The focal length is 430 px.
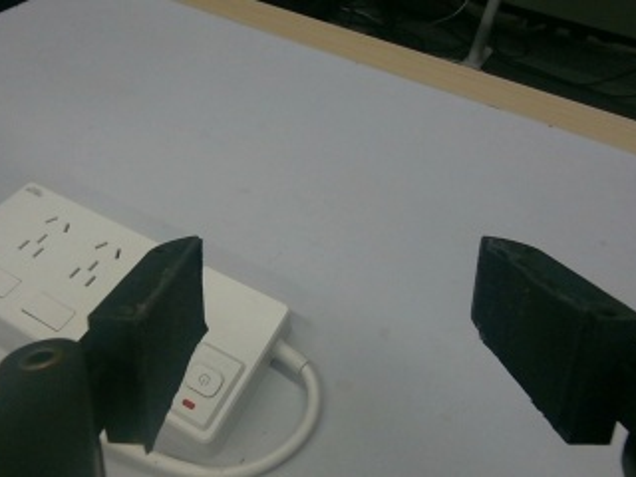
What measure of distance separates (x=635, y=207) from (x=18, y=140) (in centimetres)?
51.6

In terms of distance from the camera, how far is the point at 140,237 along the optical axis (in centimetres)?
27.5

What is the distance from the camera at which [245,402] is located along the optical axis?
233mm

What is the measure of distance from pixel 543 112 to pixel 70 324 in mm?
458

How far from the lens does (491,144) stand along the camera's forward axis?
39.3cm

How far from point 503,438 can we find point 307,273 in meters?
0.150

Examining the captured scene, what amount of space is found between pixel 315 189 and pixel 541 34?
6.217 feet

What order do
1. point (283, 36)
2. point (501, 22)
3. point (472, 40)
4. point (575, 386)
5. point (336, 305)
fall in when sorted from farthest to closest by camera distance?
point (501, 22) > point (472, 40) > point (283, 36) > point (336, 305) > point (575, 386)

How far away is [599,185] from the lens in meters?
0.367

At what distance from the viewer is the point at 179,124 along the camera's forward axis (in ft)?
1.265

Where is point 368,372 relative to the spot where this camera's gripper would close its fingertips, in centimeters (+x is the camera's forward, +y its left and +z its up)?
(14.3, -2.6, -7.3)

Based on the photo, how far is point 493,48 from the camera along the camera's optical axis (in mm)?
1703

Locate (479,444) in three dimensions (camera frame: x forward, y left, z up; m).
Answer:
(0.236, -0.087, -0.111)

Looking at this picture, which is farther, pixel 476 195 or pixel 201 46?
pixel 201 46

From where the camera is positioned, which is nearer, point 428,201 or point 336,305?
point 336,305

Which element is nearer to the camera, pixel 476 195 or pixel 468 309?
pixel 468 309

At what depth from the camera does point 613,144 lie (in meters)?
0.422

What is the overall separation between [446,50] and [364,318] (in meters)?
1.623

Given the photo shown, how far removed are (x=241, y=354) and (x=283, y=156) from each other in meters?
0.191

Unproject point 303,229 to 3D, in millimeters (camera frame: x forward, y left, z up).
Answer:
(319, 11, 7)

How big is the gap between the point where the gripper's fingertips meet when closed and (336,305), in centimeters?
17.4

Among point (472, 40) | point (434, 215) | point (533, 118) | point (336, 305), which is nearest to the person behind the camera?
point (336, 305)

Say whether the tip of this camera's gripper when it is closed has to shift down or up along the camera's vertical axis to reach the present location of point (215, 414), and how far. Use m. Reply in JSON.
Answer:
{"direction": "down", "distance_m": 0.080}

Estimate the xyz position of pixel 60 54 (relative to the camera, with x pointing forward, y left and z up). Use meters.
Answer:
(0.445, 0.274, 0.196)

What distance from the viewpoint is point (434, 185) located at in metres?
0.356

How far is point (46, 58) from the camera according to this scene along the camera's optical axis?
17.26 inches

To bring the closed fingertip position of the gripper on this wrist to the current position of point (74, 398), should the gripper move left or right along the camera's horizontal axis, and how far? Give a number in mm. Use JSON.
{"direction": "left", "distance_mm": 36}
